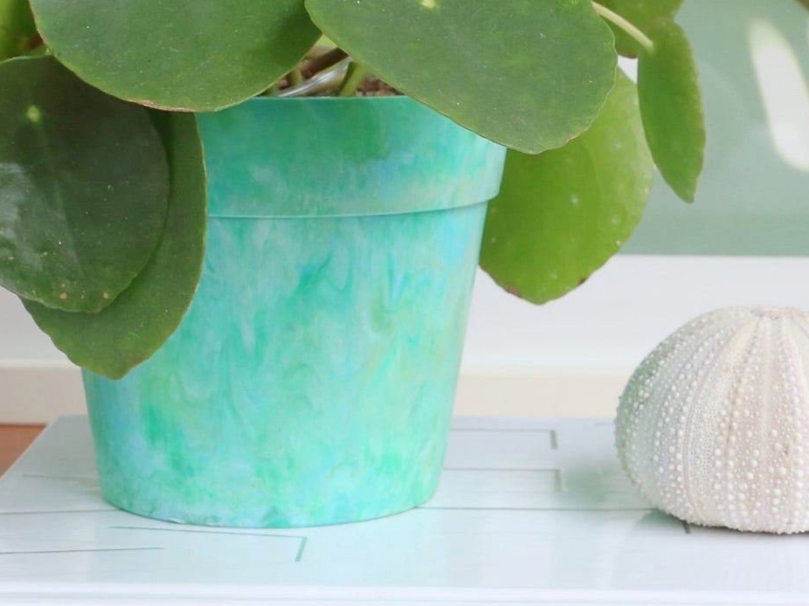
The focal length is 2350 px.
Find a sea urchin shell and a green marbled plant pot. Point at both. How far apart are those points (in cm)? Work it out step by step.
Sea urchin shell: at (776, 423), depth ≈ 61.2 cm
Green marbled plant pot: at (307, 321), depth ≈ 62.6 cm
Difference in the image plane ≈ 12.6 cm
Depth difference = 62.6 - 61.2 = 1.4 cm
Distance = √(difference in the image plane² + depth difference²) = √(12.6² + 1.4²) = 12.7 cm
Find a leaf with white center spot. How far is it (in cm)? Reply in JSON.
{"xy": [472, 39], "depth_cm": 55.5}
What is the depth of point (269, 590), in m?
0.581
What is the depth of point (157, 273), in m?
0.576
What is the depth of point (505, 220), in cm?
69.1
